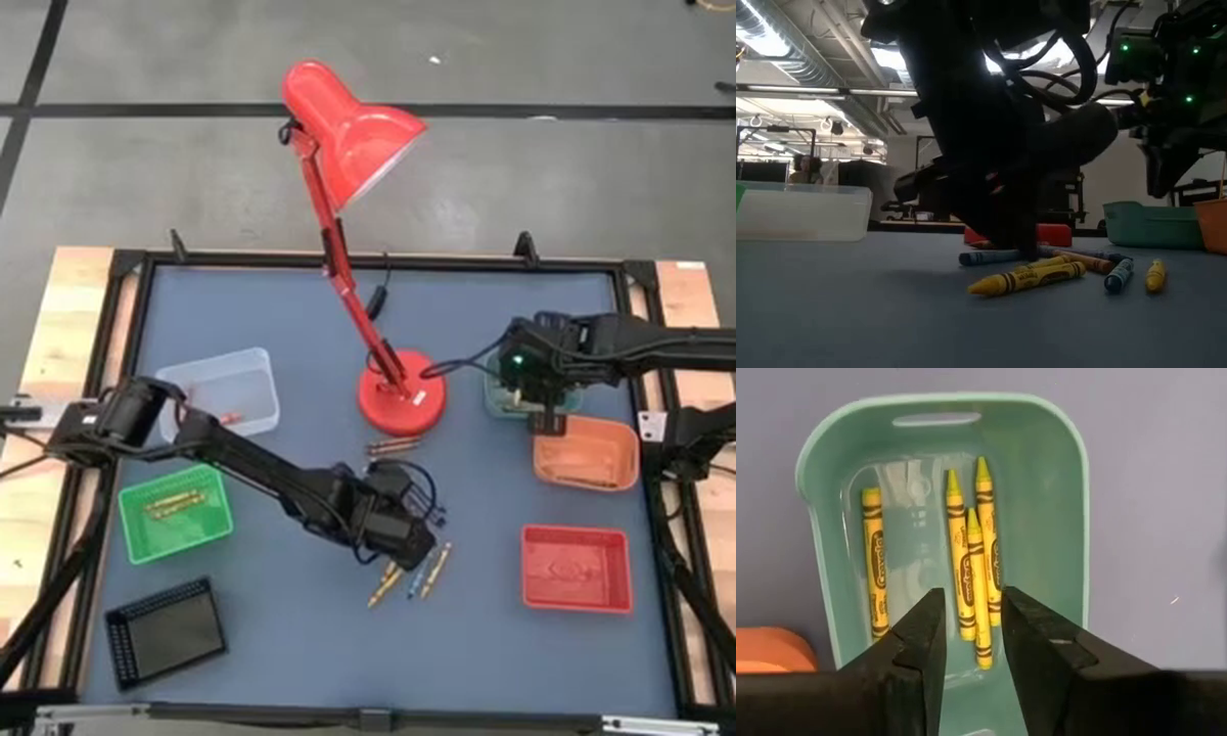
### How far should you strafe to line up with the teal tray at pixel column 818, row 460 in meters?
0.050 metres left

### For the teal tray at pixel column 818, row 460, give the up-or-down offset from the gripper's boresight in the wrist image. Answer in meters.
0.046 metres up

### What forward advance puts the fingertips level with the teal tray at pixel column 818, row 460 in meters?
0.016 metres

